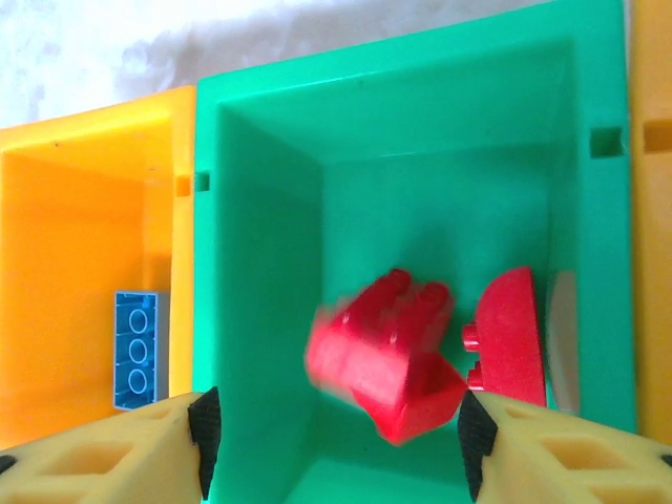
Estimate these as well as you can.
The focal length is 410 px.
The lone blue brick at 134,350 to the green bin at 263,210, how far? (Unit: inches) 4.9 inches or so.
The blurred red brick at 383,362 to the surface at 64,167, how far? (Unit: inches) 7.2 inches or so.
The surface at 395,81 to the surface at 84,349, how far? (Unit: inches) 8.2 inches or so.
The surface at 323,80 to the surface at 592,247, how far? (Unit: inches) 3.3 inches or so.
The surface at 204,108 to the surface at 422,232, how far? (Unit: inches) 4.0 inches or so.
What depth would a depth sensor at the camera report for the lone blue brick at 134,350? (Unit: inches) It's roughly 8.8 inches from the lens.
